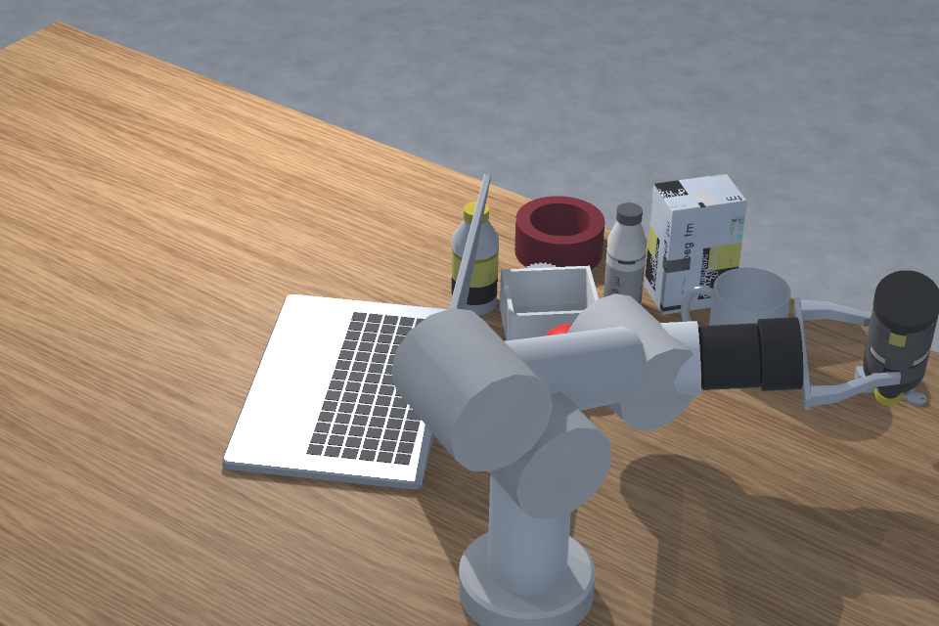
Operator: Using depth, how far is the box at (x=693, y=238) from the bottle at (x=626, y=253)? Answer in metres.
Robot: 0.08 m
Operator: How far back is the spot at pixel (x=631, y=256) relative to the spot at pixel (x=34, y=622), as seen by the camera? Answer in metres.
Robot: 0.37 m
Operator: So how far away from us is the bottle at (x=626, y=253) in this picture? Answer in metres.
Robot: 2.14 m
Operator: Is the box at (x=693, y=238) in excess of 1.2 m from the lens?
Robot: yes
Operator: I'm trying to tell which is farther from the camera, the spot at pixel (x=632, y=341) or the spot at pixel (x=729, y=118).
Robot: the spot at pixel (x=729, y=118)
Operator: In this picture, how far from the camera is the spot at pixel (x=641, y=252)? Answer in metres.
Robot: 2.14 m
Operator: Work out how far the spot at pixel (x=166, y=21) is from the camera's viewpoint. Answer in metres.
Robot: 4.35 m
